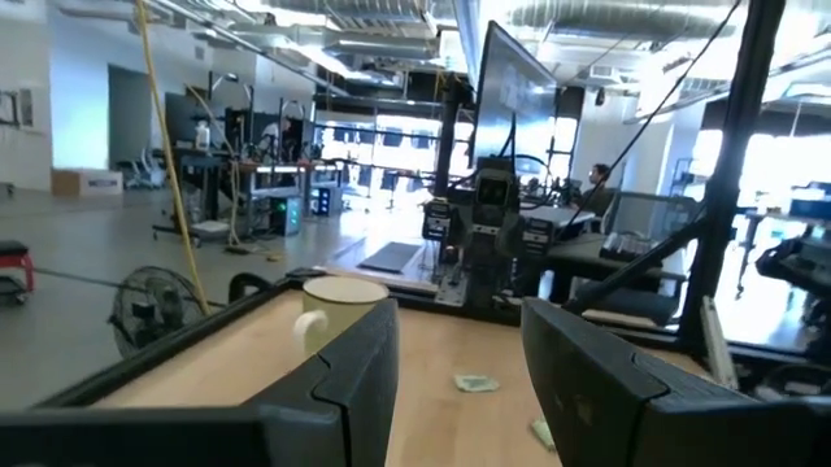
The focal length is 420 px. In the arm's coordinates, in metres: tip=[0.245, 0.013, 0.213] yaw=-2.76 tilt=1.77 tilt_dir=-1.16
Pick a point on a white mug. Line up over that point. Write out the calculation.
White mug: pixel (339, 297)
Where the gripper would land: below the image
Offset right in the image: about -0.084 m
Offset up in the image: about 0.327 m
Image right, in the arm's axes = (cos(yaw), sin(yaw)) = (cos(-2.76), sin(-2.76)) = (-0.928, -0.372)
Image up, in the arm's axes = (-sin(yaw), cos(yaw)) = (0.372, -0.928)
Move = offset right * image right + offset up * image up = -0.084 * (-0.928, -0.372) + 0.327 * (0.372, -0.928) = (0.200, -0.272) m
Target = tip + move = (0.245, 0.013) + (0.200, -0.272) = (0.445, -0.259) m
Length of the move = sqrt(0.200^2 + (-0.272)^2) = 0.338 m
Lined up already (within 0.02 m)? 0.338 >= 0.02, so no
